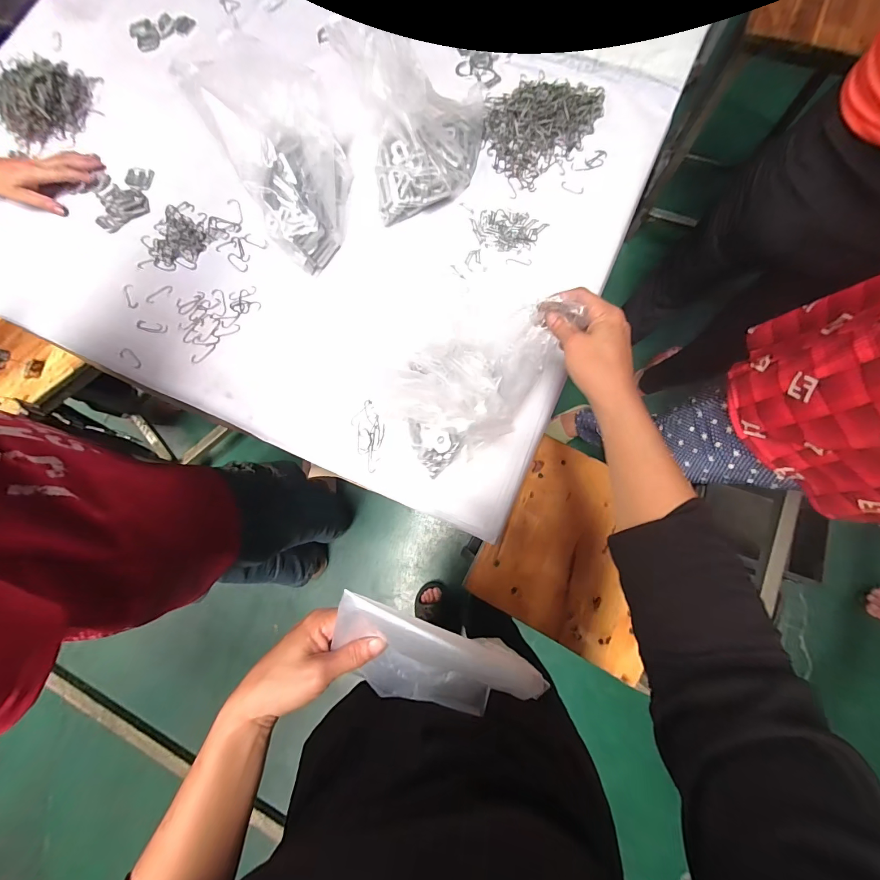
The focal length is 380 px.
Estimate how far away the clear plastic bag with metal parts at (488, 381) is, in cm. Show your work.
Edges: (550, 298), (435, 478)
Actual size: about 24.2 cm
Size in pixels = sqrt((550 - 435)^2 + (478 - 298)^2) = 214 px
Distance = focal length * actual size / size in pixels = 380 * 24.2 / 214 = 43.0 cm
